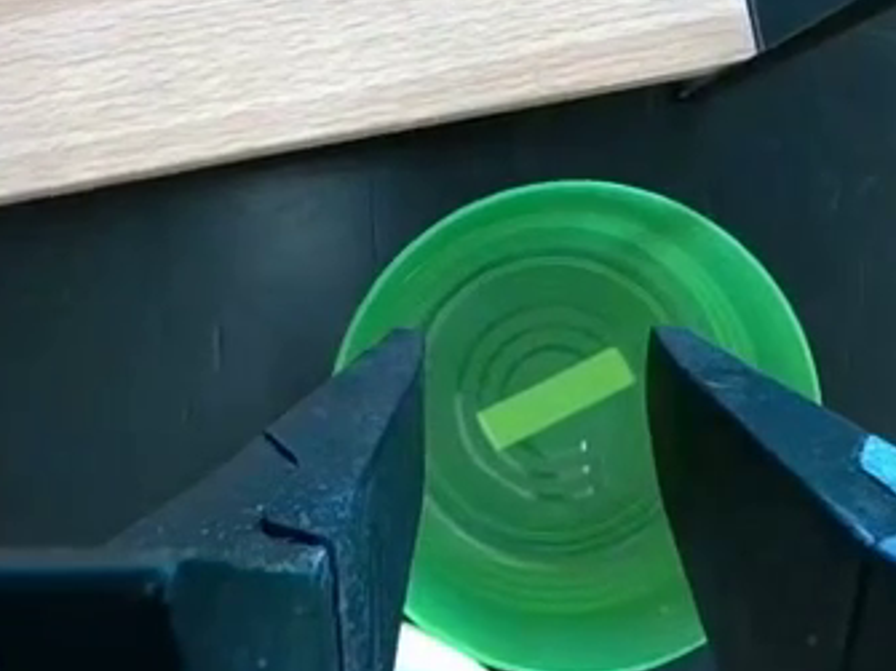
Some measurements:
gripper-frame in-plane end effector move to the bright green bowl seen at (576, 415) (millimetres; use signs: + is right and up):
[+17, -79]
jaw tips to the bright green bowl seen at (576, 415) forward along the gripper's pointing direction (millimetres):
114
